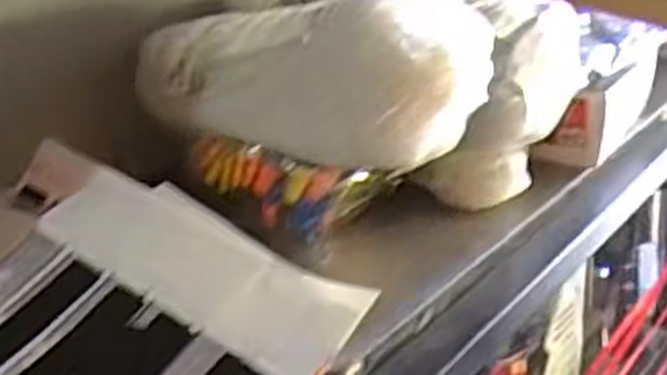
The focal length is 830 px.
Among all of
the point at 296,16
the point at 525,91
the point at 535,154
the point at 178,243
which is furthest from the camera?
the point at 535,154

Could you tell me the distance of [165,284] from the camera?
457 millimetres

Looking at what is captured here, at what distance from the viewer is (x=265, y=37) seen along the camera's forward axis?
21.64 inches

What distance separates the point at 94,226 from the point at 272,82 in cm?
14.4

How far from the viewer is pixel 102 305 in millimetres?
454

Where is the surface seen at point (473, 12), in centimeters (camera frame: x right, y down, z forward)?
(9.4, -11.7, 55.8)

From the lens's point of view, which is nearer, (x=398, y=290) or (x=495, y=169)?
(x=398, y=290)

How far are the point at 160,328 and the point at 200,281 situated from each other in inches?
1.32

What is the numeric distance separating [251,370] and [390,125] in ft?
0.563

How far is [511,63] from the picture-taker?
0.584 m

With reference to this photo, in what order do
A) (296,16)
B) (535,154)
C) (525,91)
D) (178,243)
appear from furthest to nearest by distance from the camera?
(535,154) → (525,91) → (296,16) → (178,243)

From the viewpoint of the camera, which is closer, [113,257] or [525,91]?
[113,257]

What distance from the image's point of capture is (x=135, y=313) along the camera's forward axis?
0.443 m

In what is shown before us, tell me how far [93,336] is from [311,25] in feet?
0.740

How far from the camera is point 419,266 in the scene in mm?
583

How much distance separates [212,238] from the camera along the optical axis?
1.550 ft

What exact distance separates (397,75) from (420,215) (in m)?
0.189

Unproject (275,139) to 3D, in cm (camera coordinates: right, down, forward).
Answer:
(-3.8, -3.2, 54.5)

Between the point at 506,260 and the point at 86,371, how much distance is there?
0.303 meters

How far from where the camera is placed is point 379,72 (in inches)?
19.42

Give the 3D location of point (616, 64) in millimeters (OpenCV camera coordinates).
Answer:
(249, -108, 731)

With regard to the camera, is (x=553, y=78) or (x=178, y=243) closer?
(x=178, y=243)

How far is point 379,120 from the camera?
0.500 metres
